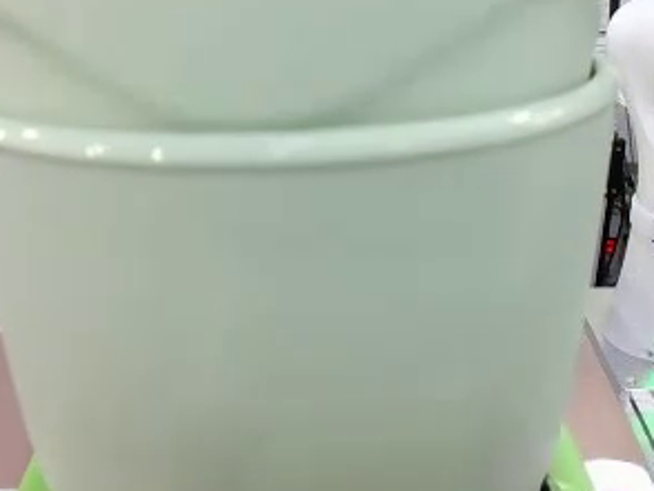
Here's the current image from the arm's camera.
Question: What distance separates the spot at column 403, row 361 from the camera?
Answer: 7.4 centimeters

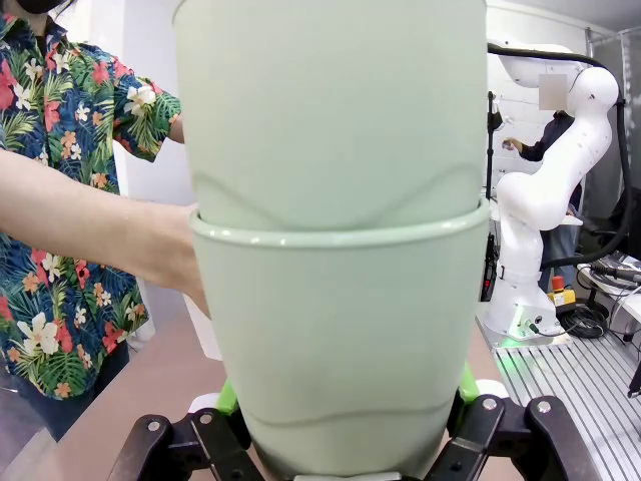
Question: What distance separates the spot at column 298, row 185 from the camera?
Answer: 6.4 centimeters

